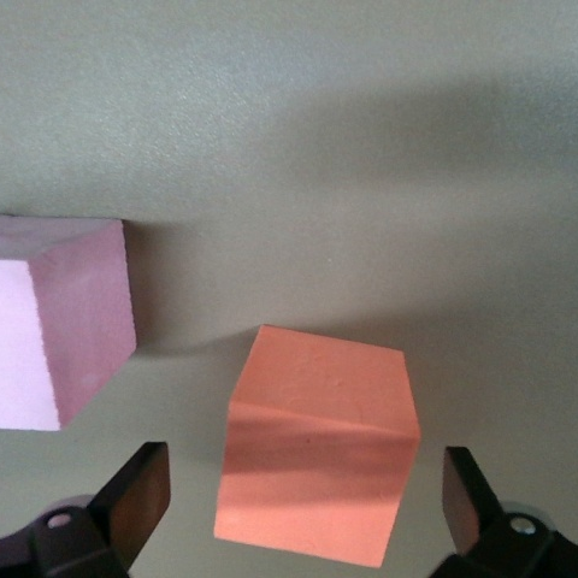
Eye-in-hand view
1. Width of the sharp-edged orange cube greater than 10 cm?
nope
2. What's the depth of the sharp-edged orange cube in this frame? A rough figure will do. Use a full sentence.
The range from the camera to the sharp-edged orange cube is 15 cm.
